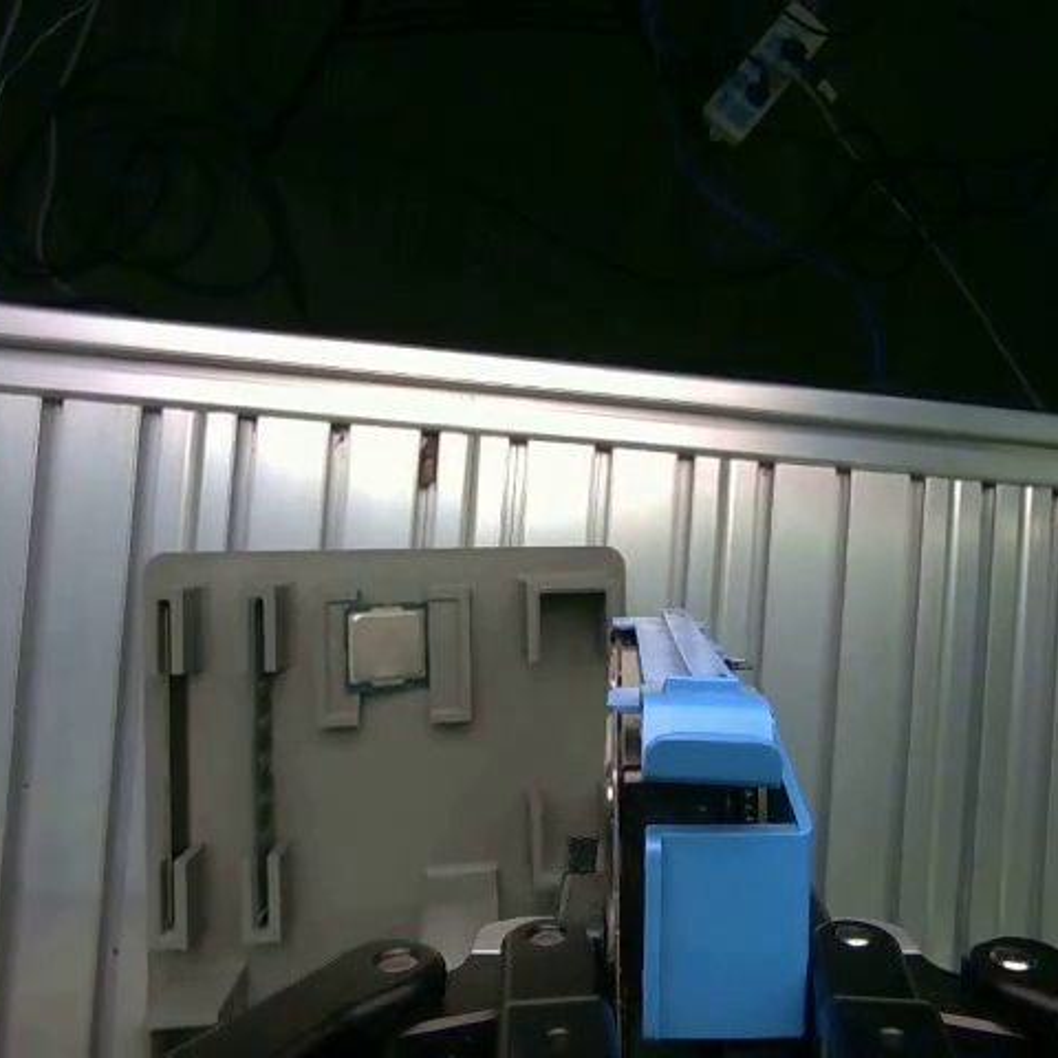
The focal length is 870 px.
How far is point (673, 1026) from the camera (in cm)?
10.6
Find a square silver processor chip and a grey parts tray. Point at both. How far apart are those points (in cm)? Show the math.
Square silver processor chip: at (386, 638), depth ≈ 37.8 cm
Grey parts tray: at (378, 721), depth ≈ 38.3 cm
Offset across the image ≈ 3.8 cm
Depth offset = 38.3 - 37.8 = 0.5 cm
Distance = √(offset across the image² + depth offset²) = √(3.8² + 0.5²) = 3.8 cm
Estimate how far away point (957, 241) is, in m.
1.340
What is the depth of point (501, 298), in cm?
121.5
